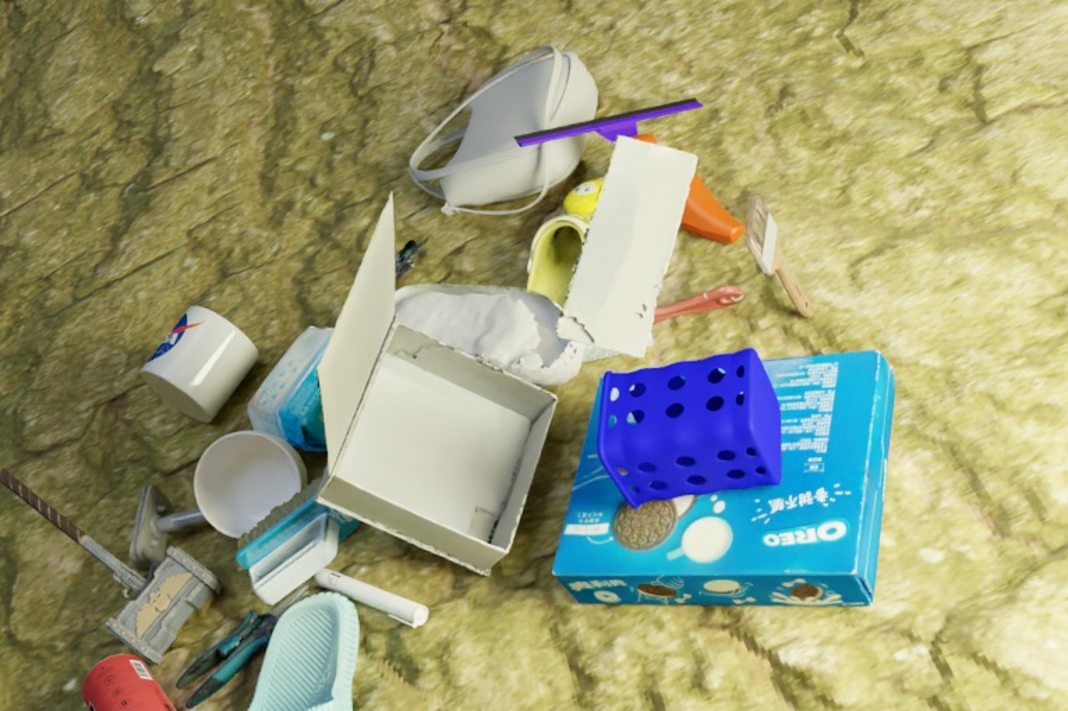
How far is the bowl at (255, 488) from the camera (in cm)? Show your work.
Edges: (204, 517), (294, 448)
Real span parallel to the image plane ≈ 10.8 cm
Span in the image = √((294 - 204)² + (517 - 448)²) = 113 px
Focal length ≈ 1280 px
Distance = focal length × real span / span in the image = 1280 × 10.8 / 113 = 122.3 cm
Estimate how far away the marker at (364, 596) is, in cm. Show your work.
Edges: (314, 576), (427, 619)
Real span parallel to the image plane ≈ 10.6 cm
Span in the image = √((427 - 314)² + (619 - 576)²) = 121 px
Distance = focal length × real span / span in the image = 1280 × 10.6 / 121 = 112.1 cm
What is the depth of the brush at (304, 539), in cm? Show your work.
Edges: (253, 591), (354, 519)
Real span parallel to the image plane ≈ 11.3 cm
Span in the image = √((354 - 253)² + (591 - 519)²) = 124 px
Distance = focal length × real span / span in the image = 1280 × 11.3 / 124 = 116.6 cm
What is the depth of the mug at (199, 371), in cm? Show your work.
Edges: (232, 323), (169, 404)
Real span parallel to the image plane ≈ 11.1 cm
Span in the image = √((232 - 169)² + (404 - 323)²) = 103 px
Distance = focal length × real span / span in the image = 1280 × 11.1 / 103 = 137.9 cm
